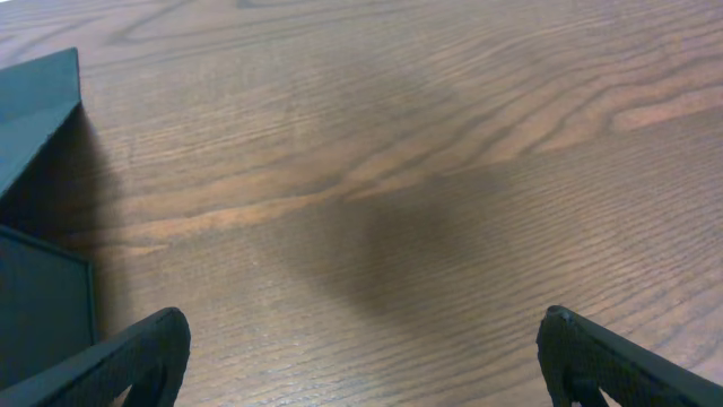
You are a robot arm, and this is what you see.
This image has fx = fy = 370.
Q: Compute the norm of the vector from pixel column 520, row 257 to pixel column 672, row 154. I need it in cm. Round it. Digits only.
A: 16
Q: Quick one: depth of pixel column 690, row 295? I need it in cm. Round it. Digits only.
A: 24
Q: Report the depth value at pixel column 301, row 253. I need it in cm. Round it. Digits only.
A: 27
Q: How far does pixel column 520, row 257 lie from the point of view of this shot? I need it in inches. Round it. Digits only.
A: 10
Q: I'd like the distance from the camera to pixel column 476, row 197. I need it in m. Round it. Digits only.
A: 0.28
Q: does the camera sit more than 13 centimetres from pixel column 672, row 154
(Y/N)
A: Y
